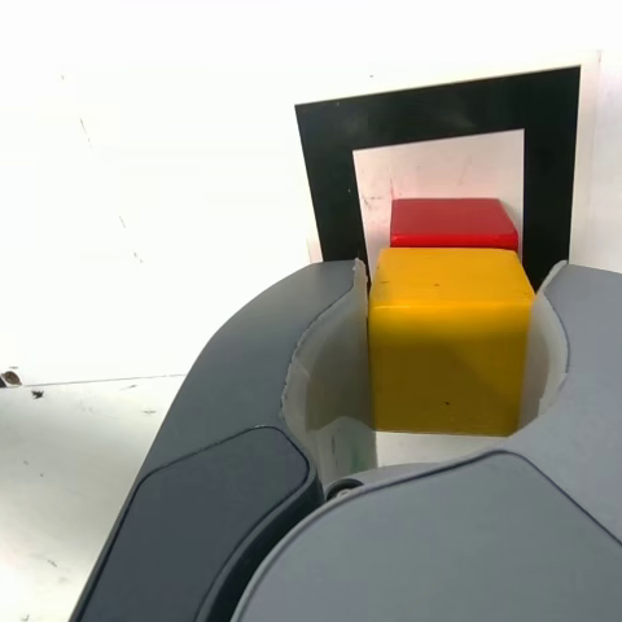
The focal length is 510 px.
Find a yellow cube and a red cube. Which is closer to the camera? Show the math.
Yellow cube: pixel (446, 340), depth ≈ 11.5 cm
Red cube: pixel (455, 220), depth ≈ 16.6 cm
Compare the depths: 11.5 < 16.6
Answer: yellow cube
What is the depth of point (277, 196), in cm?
19.4
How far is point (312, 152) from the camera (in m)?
0.185
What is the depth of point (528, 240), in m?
0.197
